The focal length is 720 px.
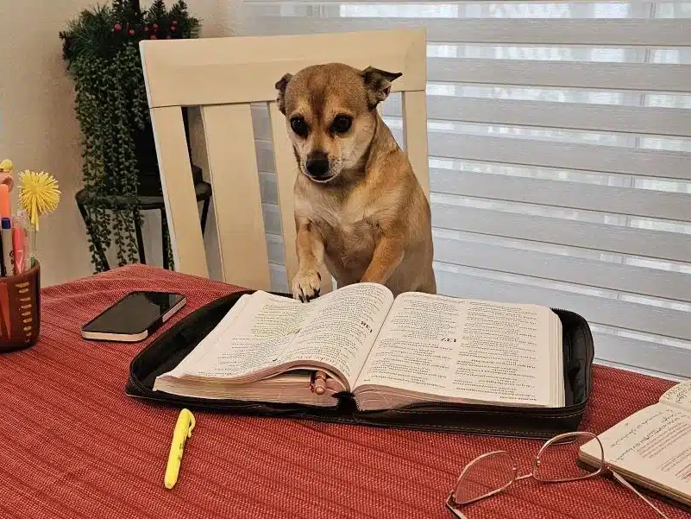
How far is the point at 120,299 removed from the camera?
1.14 metres

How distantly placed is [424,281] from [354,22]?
0.83 meters

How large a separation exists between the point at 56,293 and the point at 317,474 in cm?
68

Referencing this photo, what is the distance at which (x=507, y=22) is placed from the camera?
1.70 m

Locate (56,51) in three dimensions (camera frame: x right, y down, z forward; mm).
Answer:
(-834, -600, 2076)

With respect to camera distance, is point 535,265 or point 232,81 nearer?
point 232,81

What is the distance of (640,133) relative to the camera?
162 centimetres

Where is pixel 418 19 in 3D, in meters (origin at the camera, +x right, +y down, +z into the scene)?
(0.19, -0.61, 1.83)

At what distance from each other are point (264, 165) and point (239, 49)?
81 centimetres

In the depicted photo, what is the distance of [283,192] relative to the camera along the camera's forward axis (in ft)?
5.11

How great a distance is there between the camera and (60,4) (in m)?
2.06

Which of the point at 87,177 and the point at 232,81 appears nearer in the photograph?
the point at 232,81

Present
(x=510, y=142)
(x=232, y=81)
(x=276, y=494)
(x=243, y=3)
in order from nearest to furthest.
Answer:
1. (x=276, y=494)
2. (x=232, y=81)
3. (x=510, y=142)
4. (x=243, y=3)

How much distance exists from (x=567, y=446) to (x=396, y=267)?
60 cm

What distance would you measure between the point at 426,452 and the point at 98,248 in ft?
5.23

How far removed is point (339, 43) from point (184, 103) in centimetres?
34

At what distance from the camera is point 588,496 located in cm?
67

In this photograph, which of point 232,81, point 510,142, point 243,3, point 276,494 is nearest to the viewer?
point 276,494

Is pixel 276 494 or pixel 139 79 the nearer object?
pixel 276 494

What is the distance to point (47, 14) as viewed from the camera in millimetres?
2027

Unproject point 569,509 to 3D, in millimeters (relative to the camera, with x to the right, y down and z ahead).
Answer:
(201, 225, 652)

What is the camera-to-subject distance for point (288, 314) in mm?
998

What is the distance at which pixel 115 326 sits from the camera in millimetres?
1035
